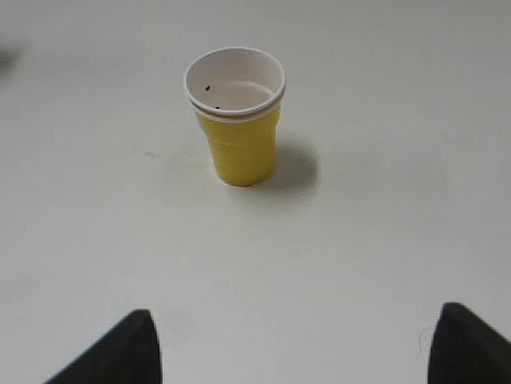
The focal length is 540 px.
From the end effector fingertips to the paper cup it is 26.0 centimetres.
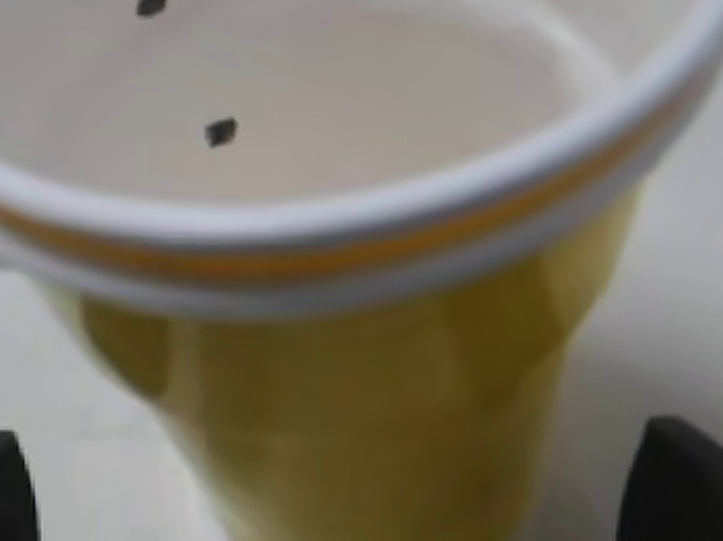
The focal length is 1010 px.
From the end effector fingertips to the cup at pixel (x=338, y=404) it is 4.4 centimetres.
